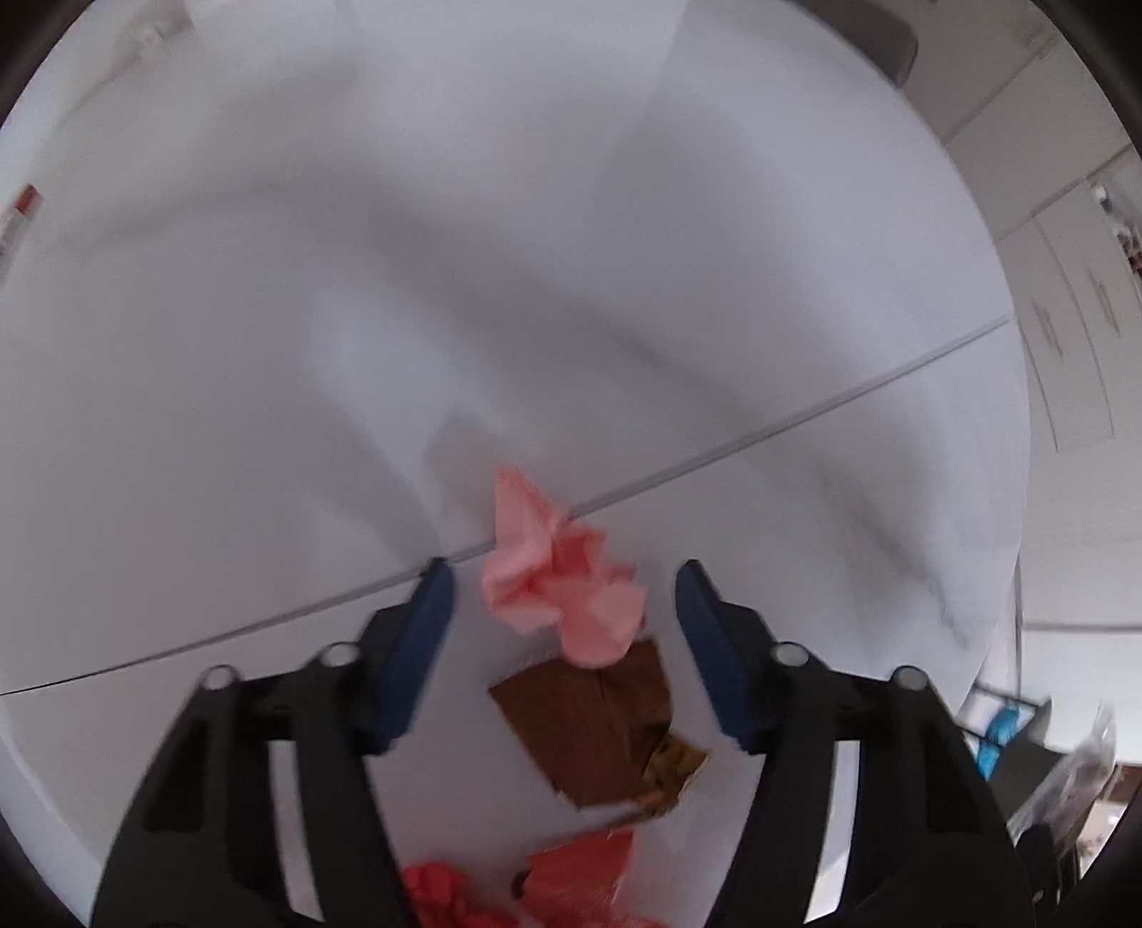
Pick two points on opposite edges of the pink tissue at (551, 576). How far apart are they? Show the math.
Actual size: about 3.7 cm
Edge pixels: (514, 629), (588, 526)
Apparent size = sqrt((588 - 514)^2 + (629 - 526)^2) = 127 px
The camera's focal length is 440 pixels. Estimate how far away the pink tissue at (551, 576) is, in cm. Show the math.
Distance from the camera = focal length * actual size / apparent size = 440 * 3.7 / 127 = 12.8 cm
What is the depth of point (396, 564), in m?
0.127
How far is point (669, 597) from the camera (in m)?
0.138
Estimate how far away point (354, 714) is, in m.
0.061
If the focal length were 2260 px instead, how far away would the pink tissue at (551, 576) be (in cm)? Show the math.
Distance from the camera = focal length * actual size / apparent size = 2260 * 3.7 / 127 = 65.8 cm
